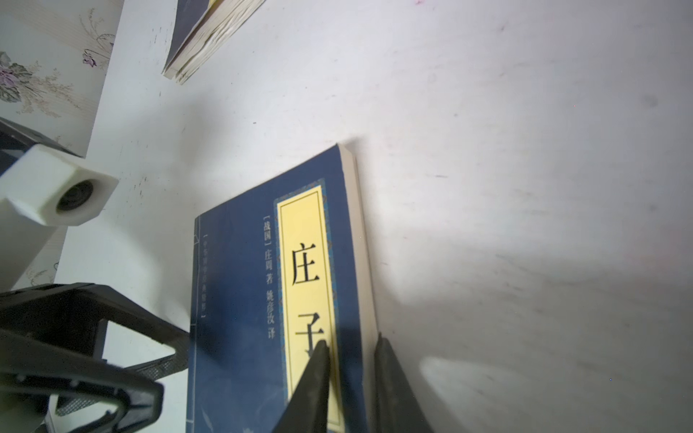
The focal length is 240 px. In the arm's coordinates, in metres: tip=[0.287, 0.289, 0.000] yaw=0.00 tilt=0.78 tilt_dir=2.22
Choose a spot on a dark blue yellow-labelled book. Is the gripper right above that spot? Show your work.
Dark blue yellow-labelled book: at (282, 293)
Spot straight below the gripper: (347, 354)
Offset right in the image ~ -0.027 m
Offset up in the image ~ 0.020 m
Image right, in the arm's axes = (cos(yaw), sin(yaw)) = (cos(0.00), sin(0.00)) = (1.000, 0.000)
Image up, in the arm's axes = (-sin(yaw), cos(yaw)) = (0.000, 1.000)
Move = offset right * image right + offset up * image up = -0.027 * (1.000, 0.000) + 0.020 * (0.000, 1.000) = (-0.027, 0.020) m
Goal = tip + move = (0.287, 0.289) + (-0.027, 0.020) = (0.260, 0.309) m
Length of the move = sqrt((-0.027)**2 + 0.020**2) = 0.034 m
Lined up (within 0.02 m)? 0.034 >= 0.02, so no
